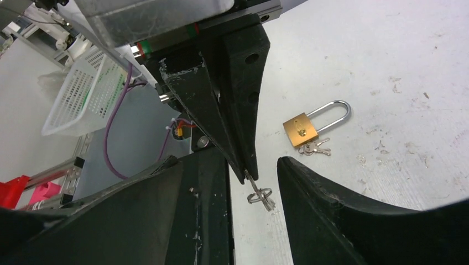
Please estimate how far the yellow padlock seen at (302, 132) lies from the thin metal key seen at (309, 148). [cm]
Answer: About 3.1 cm.
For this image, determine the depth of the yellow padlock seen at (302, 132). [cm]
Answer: About 41.9 cm.
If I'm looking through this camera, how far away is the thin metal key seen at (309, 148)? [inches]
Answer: About 16.0 in.
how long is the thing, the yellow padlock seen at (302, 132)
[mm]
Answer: About 118 mm.
